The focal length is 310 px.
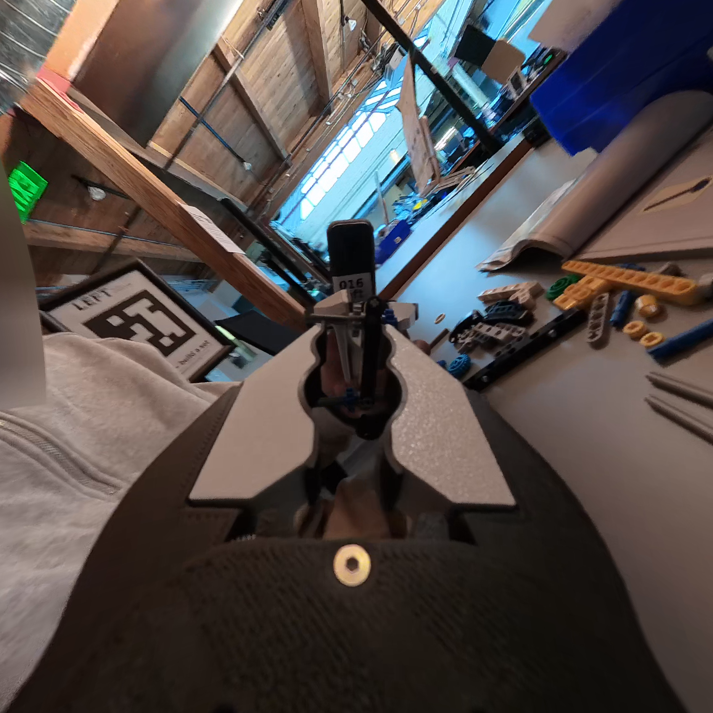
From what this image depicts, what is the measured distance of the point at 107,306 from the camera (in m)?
0.641

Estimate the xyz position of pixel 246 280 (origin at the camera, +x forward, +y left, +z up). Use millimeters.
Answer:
(1969, 716, 490)

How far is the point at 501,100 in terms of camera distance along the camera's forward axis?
3.092 m

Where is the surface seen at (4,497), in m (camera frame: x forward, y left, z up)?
(0.189, 0.218, -0.087)

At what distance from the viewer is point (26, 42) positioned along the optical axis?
1406mm

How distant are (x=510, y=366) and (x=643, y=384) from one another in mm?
76

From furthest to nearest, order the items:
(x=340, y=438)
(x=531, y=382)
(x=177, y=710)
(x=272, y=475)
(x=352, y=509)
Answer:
(x=340, y=438)
(x=352, y=509)
(x=531, y=382)
(x=272, y=475)
(x=177, y=710)

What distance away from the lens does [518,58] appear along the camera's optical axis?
6.908 ft

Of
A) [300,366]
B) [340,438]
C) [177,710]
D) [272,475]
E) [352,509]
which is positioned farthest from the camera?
[340,438]

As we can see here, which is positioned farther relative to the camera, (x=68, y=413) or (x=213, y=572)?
(x=68, y=413)

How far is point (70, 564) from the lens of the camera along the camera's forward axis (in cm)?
17.8

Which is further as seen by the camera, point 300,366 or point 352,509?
point 352,509

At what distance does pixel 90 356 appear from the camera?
0.324 metres

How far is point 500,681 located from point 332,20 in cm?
613.9

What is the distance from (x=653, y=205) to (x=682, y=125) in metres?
0.068

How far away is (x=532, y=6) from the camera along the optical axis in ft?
14.313

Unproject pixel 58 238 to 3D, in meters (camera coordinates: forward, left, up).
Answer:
(2.929, 2.891, 1.143)

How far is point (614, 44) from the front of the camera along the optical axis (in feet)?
0.710

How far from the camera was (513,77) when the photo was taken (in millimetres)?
2235

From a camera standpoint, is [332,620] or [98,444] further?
[98,444]

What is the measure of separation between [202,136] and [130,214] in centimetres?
134.0

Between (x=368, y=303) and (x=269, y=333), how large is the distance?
1.307 m

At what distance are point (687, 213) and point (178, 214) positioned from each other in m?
2.255
